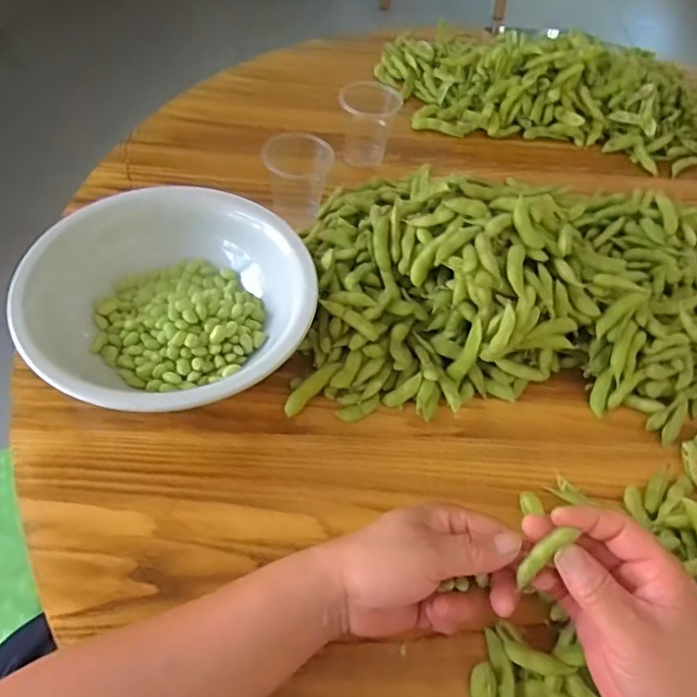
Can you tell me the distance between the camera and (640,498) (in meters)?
0.442

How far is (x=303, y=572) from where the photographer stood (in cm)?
33.9

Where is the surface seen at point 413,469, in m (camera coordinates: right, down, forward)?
(0.050, 0.093, 0.451)

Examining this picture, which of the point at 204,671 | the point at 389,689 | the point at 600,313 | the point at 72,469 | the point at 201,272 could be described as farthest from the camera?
the point at 201,272

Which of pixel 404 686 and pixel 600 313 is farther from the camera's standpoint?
pixel 600 313

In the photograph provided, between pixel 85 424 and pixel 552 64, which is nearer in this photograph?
pixel 85 424

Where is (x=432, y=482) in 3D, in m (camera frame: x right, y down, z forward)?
(0.064, 0.102, 0.447)

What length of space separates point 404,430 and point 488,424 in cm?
7.0

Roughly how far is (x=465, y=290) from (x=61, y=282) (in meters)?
0.321

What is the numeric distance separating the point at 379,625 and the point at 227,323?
0.246m

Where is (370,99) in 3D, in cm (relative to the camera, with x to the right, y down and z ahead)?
(2.4, -26.5, 62.7)

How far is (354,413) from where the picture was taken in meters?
0.472

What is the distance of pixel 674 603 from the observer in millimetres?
302

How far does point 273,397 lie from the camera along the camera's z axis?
18.75 inches

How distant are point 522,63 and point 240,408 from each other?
1.804 feet

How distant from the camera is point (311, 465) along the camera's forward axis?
1.469 ft

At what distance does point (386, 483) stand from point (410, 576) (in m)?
0.121

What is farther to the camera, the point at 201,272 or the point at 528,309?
the point at 201,272

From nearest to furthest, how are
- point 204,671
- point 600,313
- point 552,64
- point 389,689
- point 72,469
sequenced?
point 204,671
point 389,689
point 72,469
point 600,313
point 552,64

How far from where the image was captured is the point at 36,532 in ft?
1.315

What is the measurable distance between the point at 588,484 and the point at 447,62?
1.898 ft

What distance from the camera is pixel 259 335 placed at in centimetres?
48.5

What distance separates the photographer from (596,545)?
33.6 cm
